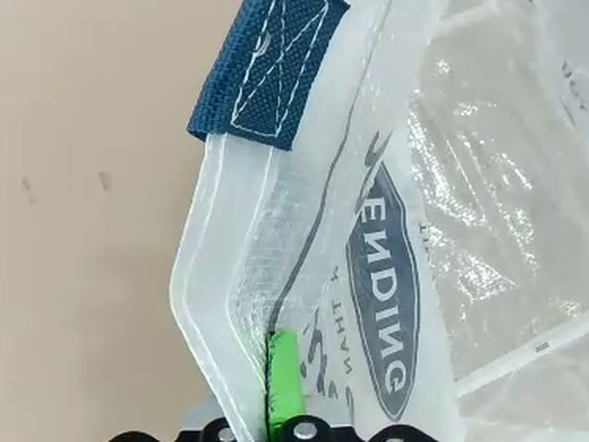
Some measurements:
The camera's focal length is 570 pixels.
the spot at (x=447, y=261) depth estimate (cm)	35
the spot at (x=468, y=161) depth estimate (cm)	36
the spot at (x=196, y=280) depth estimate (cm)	11
